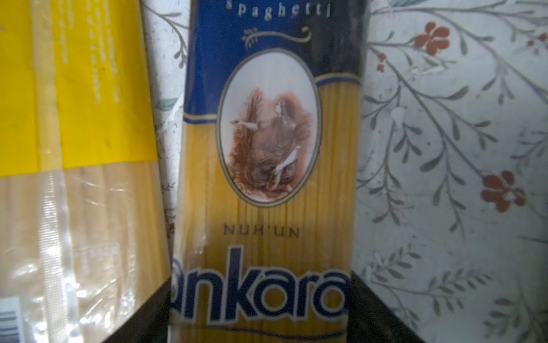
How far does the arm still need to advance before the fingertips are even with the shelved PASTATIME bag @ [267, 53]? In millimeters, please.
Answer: 21
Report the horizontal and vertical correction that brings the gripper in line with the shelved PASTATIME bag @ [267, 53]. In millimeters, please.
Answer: 2 right / 91 up
